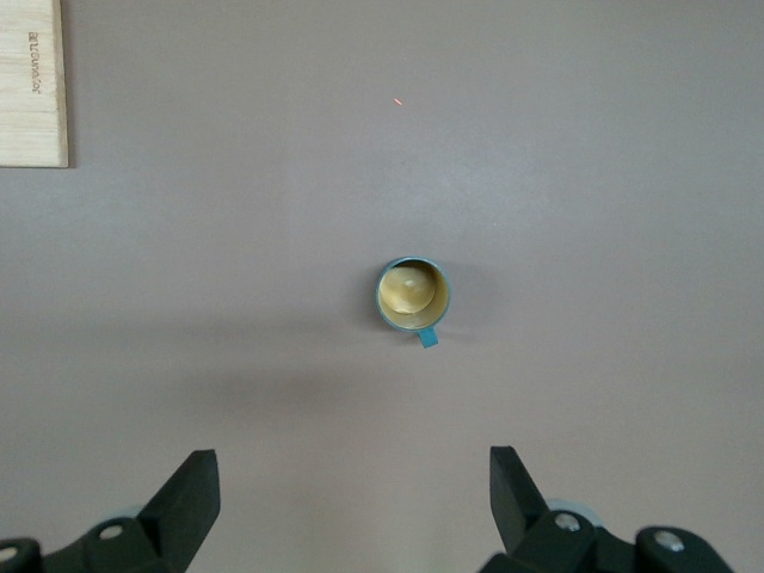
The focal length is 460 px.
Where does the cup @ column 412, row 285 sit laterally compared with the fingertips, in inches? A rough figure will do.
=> 2 inches to the right.
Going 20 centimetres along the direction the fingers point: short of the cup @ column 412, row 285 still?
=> yes
